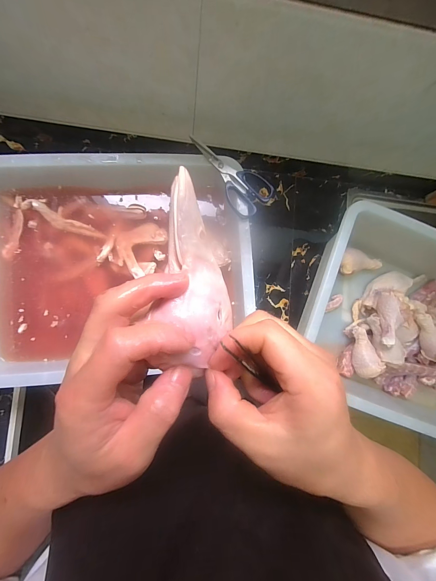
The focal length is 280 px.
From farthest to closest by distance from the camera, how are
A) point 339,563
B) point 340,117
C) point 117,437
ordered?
1. point 340,117
2. point 339,563
3. point 117,437

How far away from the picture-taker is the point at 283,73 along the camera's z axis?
39.4 cm

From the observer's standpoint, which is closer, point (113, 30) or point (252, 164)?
point (113, 30)

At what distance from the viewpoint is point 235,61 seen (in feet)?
1.224

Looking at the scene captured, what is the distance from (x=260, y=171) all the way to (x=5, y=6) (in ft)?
1.593

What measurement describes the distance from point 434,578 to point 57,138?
2.716 feet

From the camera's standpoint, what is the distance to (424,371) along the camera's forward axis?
0.628 meters

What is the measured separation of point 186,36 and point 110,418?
1.429 feet

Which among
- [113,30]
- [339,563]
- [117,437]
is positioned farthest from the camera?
[113,30]

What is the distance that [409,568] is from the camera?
0.735 feet

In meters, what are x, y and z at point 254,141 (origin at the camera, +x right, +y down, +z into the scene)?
(0.073, -0.293, 0.545)

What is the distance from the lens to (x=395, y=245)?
0.649 metres

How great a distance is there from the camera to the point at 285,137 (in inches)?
20.97

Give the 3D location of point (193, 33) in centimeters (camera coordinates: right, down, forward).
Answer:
(-3.0, -31.7, 34.2)

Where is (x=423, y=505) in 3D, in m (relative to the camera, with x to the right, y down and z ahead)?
(0.178, 0.186, 0.240)

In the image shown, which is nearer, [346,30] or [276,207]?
[346,30]

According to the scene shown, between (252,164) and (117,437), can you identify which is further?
(252,164)

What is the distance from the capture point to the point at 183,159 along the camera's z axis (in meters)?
0.502

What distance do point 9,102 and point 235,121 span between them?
1.279 feet

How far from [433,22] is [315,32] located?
0.128 metres

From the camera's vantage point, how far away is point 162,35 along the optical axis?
0.350m

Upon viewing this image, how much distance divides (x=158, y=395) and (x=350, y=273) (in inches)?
23.72

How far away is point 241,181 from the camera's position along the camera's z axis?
19.86 inches
